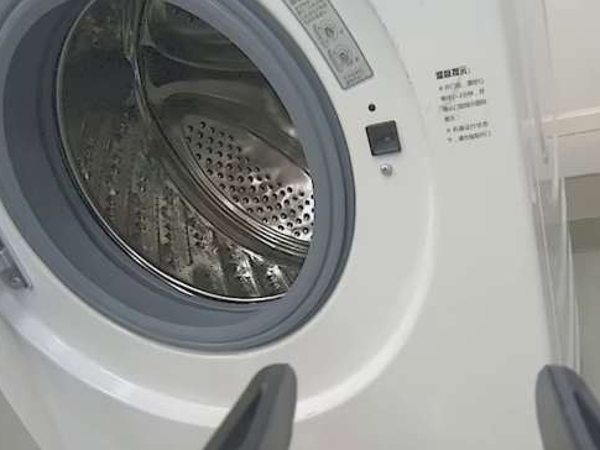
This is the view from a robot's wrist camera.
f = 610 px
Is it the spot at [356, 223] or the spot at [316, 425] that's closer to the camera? spot at [356, 223]
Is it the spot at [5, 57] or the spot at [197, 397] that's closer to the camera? spot at [5, 57]
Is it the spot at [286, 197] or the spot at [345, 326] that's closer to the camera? spot at [345, 326]
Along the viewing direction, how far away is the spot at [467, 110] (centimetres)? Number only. 36.3
